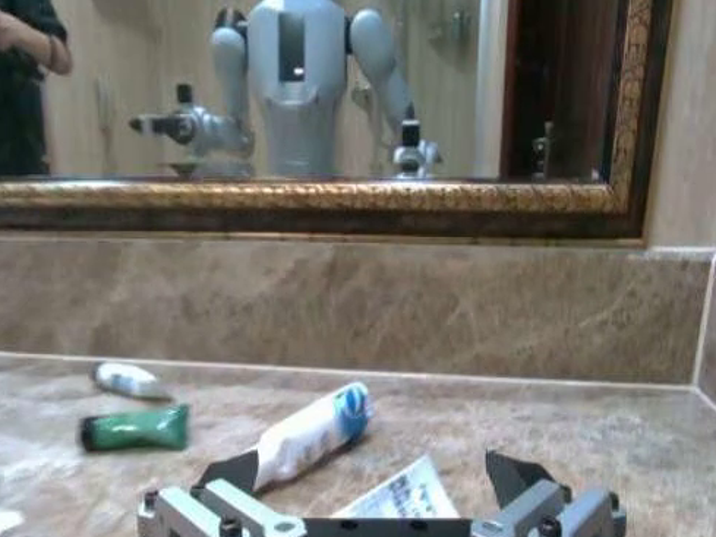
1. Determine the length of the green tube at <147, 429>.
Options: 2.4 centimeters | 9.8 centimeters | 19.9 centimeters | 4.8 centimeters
9.8 centimeters
